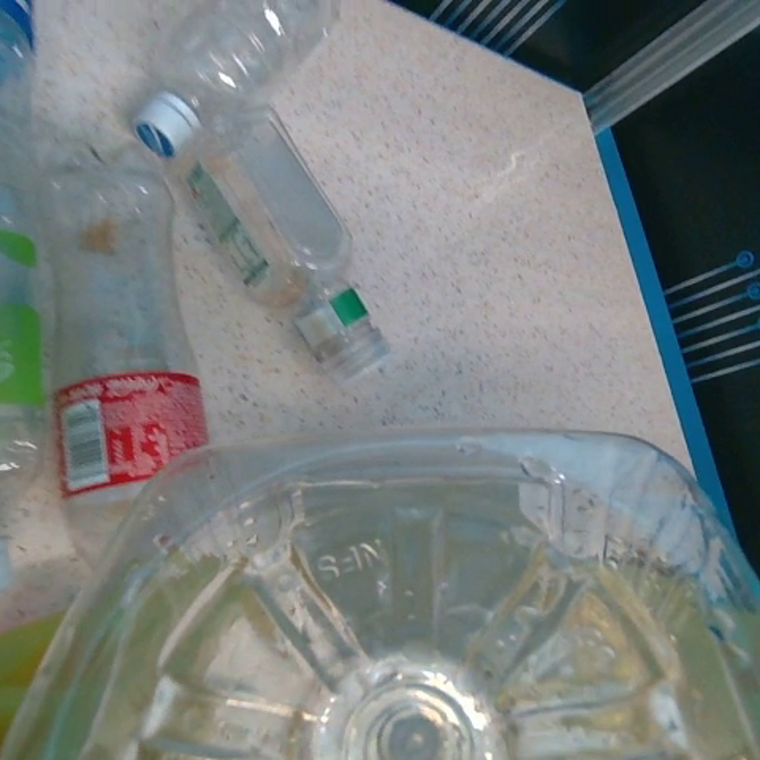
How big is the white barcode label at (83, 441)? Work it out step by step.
Actual size: about 3.4 cm
Edge pixels: (79, 402), (89, 487)
Apparent size = sqrt((89 - 79)^2 + (487 - 402)^2) = 86 px
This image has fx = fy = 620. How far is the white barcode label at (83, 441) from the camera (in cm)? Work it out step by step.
Distance = focal length * actual size / apparent size = 620 * 3.4 / 86 = 24.5 cm
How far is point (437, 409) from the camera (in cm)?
44.1
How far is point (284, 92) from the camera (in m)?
0.436
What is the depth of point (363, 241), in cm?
44.3
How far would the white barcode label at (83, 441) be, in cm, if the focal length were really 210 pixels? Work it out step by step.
Distance = focal length * actual size / apparent size = 210 * 3.4 / 86 = 8.3 cm
